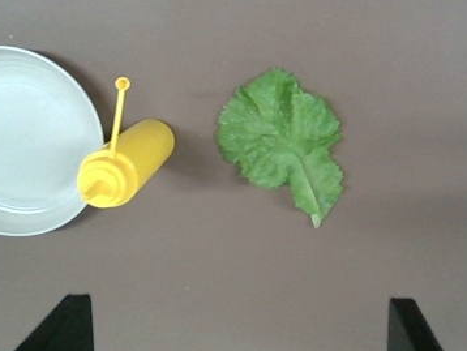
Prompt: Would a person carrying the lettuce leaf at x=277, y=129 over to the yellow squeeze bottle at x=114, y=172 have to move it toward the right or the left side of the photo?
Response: left

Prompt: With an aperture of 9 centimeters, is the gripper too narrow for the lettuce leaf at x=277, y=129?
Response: yes

